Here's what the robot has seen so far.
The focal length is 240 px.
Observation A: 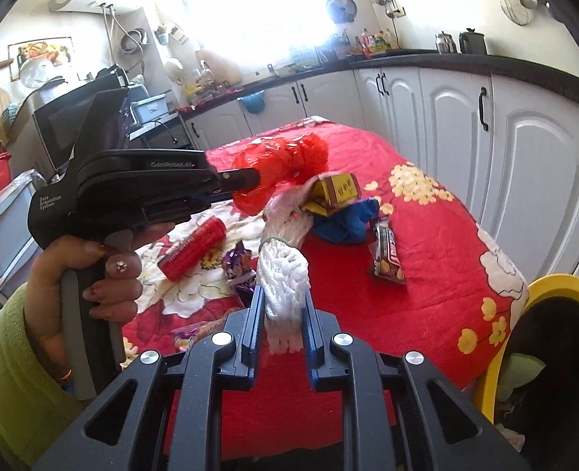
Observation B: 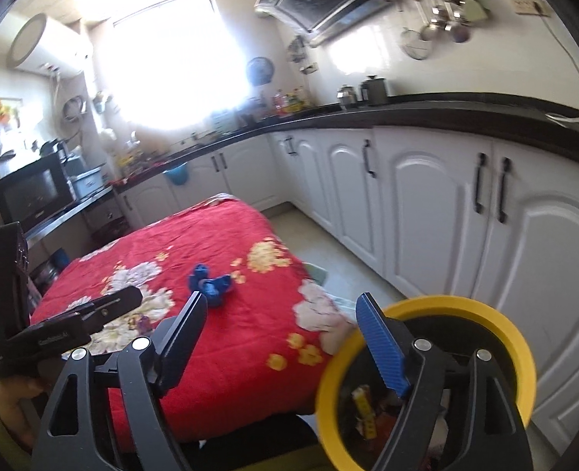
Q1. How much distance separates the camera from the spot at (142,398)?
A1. 5 centimetres

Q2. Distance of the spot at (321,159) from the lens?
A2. 106 centimetres

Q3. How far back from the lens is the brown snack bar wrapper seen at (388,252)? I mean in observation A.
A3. 18 centimetres

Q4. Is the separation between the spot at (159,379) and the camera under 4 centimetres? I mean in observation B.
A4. No

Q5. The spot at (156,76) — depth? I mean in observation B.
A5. 162 centimetres

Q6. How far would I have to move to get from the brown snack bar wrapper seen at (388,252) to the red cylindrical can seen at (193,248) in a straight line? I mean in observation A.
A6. 20 centimetres

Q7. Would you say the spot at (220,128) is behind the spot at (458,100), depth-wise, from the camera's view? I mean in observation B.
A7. Yes

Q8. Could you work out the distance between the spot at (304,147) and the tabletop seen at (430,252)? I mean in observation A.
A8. 15 centimetres

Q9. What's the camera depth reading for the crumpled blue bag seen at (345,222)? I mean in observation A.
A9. 20 centimetres

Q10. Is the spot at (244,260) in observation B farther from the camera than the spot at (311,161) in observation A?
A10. Yes

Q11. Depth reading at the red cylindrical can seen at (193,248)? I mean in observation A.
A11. 25 centimetres

